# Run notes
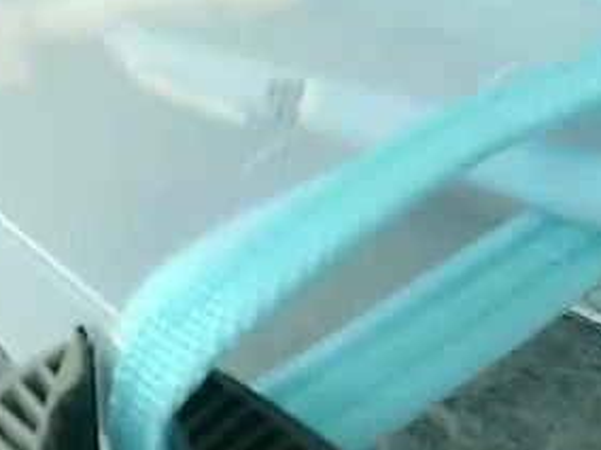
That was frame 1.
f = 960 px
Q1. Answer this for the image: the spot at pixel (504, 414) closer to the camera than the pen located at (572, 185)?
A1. No

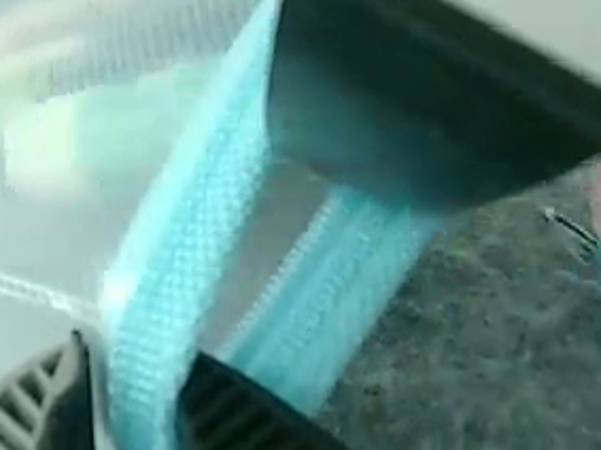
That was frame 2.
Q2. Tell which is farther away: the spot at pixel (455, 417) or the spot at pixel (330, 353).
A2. The spot at pixel (455, 417)

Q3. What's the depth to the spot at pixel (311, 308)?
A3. 4.8 inches

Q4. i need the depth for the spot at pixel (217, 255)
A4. 4.6 inches

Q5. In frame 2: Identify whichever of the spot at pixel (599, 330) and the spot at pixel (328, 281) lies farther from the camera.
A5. The spot at pixel (599, 330)

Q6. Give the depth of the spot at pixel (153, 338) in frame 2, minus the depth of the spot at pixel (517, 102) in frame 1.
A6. -0.9 inches

